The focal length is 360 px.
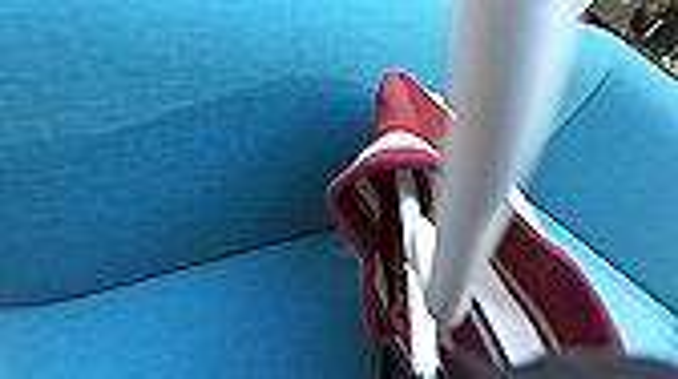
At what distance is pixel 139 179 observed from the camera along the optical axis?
298 millimetres

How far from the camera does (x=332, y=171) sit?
416mm

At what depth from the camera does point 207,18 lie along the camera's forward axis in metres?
0.25

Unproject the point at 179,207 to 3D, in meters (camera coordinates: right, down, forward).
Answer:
(-0.145, 0.008, 0.338)

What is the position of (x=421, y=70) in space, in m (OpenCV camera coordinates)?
(0.095, -0.140, 0.391)

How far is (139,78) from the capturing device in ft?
0.82

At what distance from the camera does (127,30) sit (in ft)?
0.75

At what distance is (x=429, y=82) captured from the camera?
406 millimetres

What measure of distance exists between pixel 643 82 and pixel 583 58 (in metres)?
0.15

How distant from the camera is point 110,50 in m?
0.23

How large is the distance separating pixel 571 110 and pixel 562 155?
0.319 feet

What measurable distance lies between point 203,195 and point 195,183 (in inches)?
0.71

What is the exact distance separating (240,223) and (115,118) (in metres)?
0.18

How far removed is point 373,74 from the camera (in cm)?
35.7

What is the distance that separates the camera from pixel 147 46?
24.1 cm

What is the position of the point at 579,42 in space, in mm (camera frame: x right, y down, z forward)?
(431, -278, 633)
